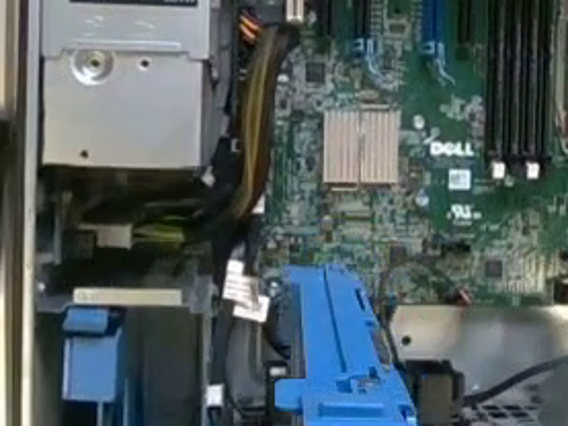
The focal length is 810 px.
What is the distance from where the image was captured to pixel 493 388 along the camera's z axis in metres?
0.51

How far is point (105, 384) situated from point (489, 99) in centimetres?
27.5

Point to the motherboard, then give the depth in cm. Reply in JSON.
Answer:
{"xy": [519, 48], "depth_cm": 47.5}

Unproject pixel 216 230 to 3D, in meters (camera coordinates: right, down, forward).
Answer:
(-0.034, 0.008, 0.414)

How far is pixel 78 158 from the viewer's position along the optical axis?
1.058 feet

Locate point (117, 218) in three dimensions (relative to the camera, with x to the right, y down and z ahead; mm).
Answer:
(-80, 2, 392)

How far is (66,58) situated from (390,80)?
0.22 metres

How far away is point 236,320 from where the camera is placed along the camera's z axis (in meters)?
0.47

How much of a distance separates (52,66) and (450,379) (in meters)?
0.25

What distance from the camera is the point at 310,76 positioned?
1.541 feet

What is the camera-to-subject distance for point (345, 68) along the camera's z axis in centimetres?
47.1

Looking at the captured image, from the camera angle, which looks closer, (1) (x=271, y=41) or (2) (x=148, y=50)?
(2) (x=148, y=50)

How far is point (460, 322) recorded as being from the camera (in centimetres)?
50.0

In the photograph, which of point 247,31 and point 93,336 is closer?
point 93,336

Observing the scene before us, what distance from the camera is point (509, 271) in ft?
1.60

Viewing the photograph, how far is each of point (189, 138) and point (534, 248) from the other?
0.26m

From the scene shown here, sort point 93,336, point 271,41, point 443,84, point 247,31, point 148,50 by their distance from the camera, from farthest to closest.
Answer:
point 443,84 → point 247,31 → point 271,41 → point 93,336 → point 148,50

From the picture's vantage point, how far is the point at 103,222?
387mm
